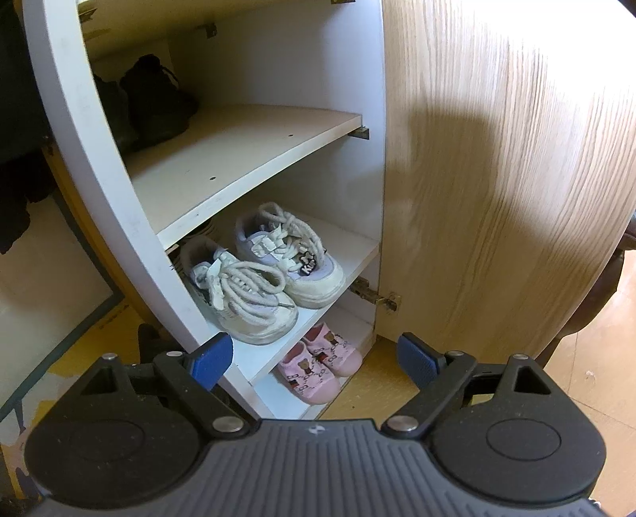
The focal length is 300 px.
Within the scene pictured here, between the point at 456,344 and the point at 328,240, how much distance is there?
0.936 ft

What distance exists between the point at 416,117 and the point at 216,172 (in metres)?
0.21

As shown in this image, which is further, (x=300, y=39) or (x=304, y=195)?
(x=304, y=195)

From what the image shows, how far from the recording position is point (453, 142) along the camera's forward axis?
0.867ft

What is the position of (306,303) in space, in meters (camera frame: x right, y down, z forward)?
(-0.010, 0.048, 0.350)

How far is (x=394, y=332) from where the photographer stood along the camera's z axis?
0.55 m

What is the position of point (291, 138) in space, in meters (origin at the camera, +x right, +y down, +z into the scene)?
(-0.022, -0.121, 0.274)

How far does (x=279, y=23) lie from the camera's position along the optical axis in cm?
28.3

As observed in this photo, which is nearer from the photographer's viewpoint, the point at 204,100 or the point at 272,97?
the point at 272,97

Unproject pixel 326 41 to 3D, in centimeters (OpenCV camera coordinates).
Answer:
(1.4, -25.2, 27.0)

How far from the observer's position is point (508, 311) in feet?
1.14

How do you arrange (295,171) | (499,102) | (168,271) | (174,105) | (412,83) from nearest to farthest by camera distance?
(168,271), (499,102), (412,83), (174,105), (295,171)

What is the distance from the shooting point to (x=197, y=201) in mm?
208

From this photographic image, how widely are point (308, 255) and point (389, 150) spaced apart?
0.517 ft

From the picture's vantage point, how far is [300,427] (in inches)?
2.34

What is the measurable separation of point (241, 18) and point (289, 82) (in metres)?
0.13

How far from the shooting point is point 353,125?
0.31 m

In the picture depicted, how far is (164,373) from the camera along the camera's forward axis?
0.256ft

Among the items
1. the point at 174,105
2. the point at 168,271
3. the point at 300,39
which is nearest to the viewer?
the point at 168,271

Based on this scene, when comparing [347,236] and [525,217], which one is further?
[347,236]

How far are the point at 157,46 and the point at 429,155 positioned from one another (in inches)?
21.06

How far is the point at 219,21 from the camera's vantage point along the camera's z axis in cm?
32.6

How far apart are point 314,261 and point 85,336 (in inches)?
32.92
